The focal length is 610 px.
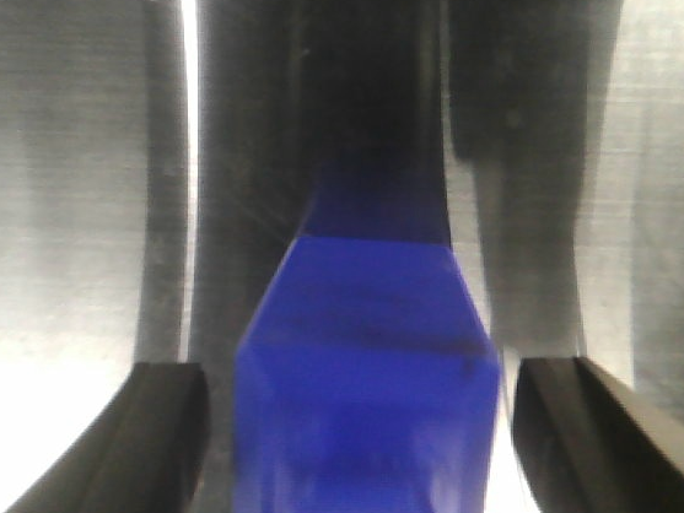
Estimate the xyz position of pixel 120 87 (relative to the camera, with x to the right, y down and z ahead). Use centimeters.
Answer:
(-5.9, -4.5, 16.3)

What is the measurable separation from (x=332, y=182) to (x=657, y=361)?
0.349ft

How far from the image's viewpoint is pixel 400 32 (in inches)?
6.13

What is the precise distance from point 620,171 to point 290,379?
11.1cm

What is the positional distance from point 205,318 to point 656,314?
0.421 feet

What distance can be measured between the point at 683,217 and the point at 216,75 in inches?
5.16

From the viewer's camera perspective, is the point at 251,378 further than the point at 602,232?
No

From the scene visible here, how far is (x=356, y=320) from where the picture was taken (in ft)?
0.371

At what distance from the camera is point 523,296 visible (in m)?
0.172

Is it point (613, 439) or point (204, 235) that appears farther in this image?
point (204, 235)

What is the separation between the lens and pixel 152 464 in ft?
0.272

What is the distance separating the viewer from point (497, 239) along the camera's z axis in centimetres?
16.8

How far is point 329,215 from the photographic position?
17.0cm

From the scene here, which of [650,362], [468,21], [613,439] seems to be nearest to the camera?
[613,439]

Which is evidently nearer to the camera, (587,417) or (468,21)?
(587,417)

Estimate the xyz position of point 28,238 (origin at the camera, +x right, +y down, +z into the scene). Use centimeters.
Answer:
(-8.8, -0.5, 17.6)

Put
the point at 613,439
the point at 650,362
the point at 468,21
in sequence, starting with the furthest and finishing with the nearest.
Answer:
1. the point at 650,362
2. the point at 468,21
3. the point at 613,439

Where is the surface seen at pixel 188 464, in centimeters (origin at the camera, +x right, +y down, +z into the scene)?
(-2.4, 3.2, 9.7)

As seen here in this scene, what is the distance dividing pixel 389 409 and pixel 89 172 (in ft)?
0.382

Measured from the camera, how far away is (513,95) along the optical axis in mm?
158

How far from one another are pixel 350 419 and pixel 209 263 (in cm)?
9.1

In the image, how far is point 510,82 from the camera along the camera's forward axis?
0.516ft

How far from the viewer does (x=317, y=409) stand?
9.8 cm
